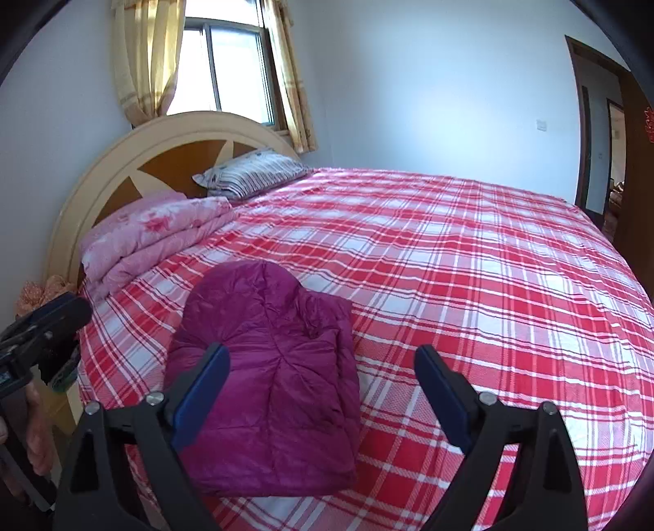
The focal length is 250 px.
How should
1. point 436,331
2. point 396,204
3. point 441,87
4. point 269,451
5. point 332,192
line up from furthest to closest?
1. point 441,87
2. point 332,192
3. point 396,204
4. point 436,331
5. point 269,451

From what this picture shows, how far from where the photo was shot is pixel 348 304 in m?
0.36

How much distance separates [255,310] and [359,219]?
48.6 centimetres

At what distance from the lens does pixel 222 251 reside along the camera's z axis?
648 mm

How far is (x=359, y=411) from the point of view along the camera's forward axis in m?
0.22

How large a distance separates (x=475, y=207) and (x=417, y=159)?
1496 millimetres

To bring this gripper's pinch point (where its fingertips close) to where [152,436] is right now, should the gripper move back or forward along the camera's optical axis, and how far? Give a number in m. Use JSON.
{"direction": "back", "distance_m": 0.078}

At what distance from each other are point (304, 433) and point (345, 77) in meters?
2.56

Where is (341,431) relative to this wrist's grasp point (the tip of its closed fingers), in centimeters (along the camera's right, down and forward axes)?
(1.7, 9.5, 5.6)

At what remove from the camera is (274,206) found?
924mm

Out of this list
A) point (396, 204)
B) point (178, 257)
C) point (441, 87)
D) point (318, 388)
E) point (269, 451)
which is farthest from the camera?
point (441, 87)

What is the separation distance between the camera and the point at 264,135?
1449mm

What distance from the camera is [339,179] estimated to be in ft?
3.94

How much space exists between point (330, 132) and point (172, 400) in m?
2.60

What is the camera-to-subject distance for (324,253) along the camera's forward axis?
22.00 inches

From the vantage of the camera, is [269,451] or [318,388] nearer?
[269,451]

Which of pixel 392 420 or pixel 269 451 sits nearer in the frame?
pixel 269 451

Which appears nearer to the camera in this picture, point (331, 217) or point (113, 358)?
point (113, 358)

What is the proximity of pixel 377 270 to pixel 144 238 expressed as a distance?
0.66 metres

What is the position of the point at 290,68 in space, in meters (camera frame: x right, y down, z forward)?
(-0.224, -1.569, 1.368)

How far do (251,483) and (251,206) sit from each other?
0.98m

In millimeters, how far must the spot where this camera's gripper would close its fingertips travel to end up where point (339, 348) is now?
159

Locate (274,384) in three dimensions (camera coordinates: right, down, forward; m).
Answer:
(-0.044, 0.102, 0.221)

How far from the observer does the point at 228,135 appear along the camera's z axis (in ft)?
4.01

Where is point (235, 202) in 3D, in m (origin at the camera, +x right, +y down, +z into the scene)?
(-0.392, -0.351, 1.068)

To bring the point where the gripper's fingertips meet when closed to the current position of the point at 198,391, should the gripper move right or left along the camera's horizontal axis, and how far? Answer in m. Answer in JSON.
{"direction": "left", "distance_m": 0.047}

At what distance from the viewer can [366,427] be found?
233 millimetres
